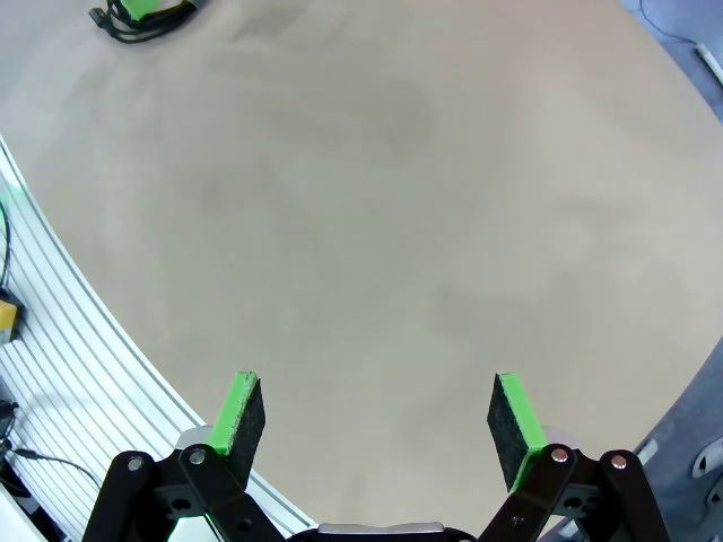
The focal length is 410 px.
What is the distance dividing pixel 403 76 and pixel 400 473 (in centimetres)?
34.4

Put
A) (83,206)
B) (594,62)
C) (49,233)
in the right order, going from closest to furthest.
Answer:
(594,62) < (83,206) < (49,233)

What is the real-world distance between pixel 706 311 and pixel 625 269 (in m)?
0.122

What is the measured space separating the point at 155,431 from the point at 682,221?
0.685 meters

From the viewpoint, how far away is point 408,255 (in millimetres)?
328

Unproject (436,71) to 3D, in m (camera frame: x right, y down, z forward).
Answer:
(0.064, -0.178, 0.319)

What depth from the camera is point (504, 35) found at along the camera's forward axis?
313mm

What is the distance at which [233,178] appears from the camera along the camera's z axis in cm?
33.3

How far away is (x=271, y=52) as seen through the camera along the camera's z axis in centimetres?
32.6

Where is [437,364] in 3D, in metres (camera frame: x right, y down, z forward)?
(0.062, 0.069, 0.330)

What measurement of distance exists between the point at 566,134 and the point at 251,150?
27.3cm

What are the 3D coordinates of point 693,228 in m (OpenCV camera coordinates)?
(0.325, -0.050, 0.310)

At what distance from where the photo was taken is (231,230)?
33.5 cm

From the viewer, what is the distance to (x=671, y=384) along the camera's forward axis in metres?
0.318

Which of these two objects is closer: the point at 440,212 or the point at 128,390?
the point at 440,212

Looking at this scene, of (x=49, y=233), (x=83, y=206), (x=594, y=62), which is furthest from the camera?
(x=49, y=233)

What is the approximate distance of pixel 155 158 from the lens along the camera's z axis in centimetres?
33.7

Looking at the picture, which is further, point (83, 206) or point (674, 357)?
point (83, 206)

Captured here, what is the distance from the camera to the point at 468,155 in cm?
32.1

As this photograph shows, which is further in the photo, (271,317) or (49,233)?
(49,233)

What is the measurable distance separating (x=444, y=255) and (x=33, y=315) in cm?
62.7

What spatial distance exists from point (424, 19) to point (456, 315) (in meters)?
0.263

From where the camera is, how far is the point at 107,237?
1.125 ft
